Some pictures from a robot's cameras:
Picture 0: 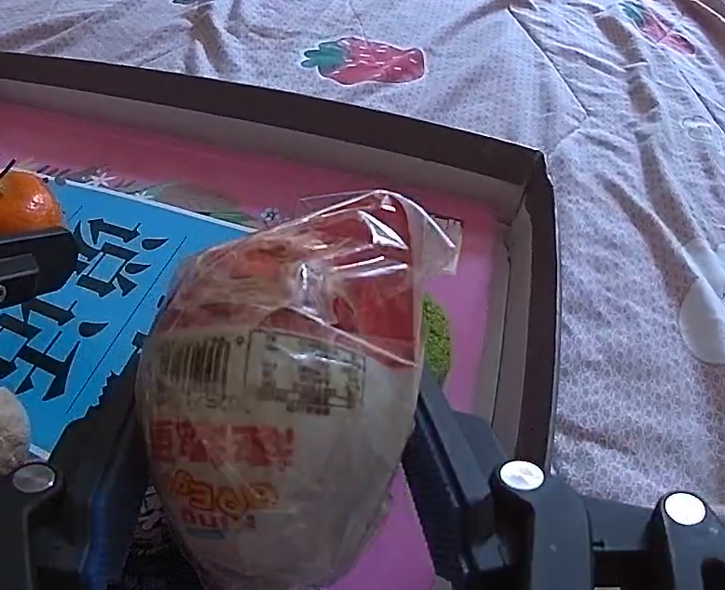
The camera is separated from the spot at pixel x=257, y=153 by 25 centimetres.
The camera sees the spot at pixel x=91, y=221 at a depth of 21 centimetres.
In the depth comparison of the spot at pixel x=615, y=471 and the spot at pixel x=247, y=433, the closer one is the spot at pixel x=247, y=433.
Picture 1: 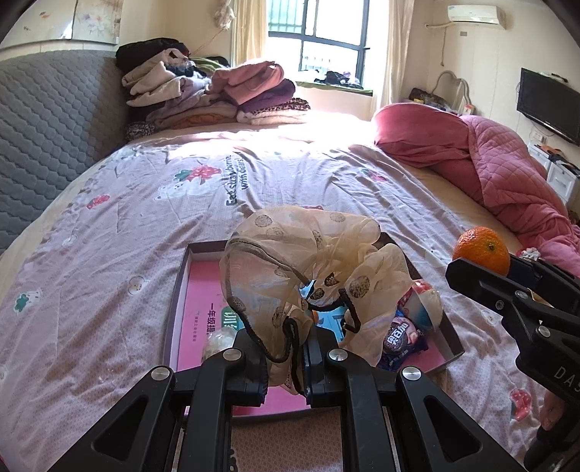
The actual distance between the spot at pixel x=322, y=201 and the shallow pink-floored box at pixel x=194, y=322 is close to 34 centimetres.
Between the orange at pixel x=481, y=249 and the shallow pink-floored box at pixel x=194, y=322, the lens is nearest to the orange.
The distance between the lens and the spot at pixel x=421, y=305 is 21 centimetres.
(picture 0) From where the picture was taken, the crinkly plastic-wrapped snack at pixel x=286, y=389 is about 8 centimetres away.
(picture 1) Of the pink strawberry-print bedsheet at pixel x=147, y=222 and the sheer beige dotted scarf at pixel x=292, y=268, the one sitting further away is the pink strawberry-print bedsheet.
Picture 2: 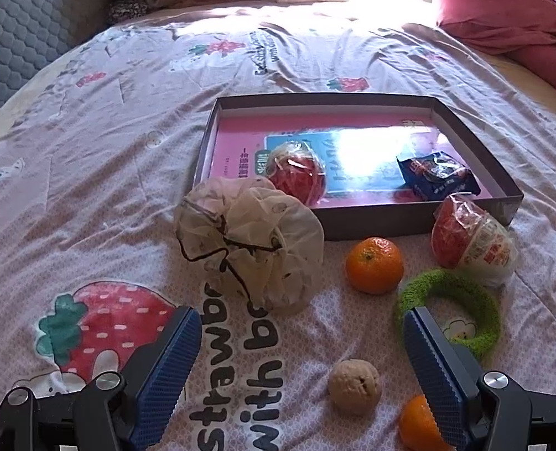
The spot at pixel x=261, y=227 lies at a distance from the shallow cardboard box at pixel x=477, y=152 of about 28 centimetres.
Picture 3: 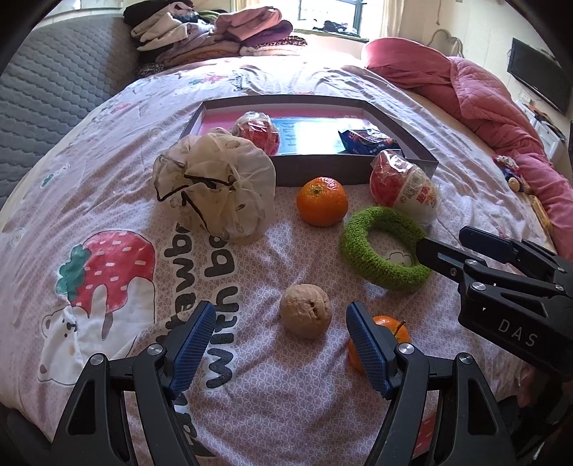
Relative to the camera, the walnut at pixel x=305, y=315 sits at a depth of 12 centimetres.
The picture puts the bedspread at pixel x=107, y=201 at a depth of 20 centimetres.
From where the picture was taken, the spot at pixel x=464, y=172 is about 25 centimetres away.
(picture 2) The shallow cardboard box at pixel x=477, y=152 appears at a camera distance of 33 centimetres.
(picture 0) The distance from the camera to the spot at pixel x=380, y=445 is 9 centimetres.
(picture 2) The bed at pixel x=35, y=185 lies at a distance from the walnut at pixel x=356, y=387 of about 39 centimetres.
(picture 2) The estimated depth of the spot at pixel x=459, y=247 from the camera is 22 centimetres.
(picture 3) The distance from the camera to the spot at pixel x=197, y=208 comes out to 14 centimetres.
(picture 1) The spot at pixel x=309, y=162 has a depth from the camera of 61 centimetres.
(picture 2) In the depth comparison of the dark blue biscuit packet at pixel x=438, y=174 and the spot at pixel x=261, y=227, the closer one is the spot at pixel x=261, y=227.
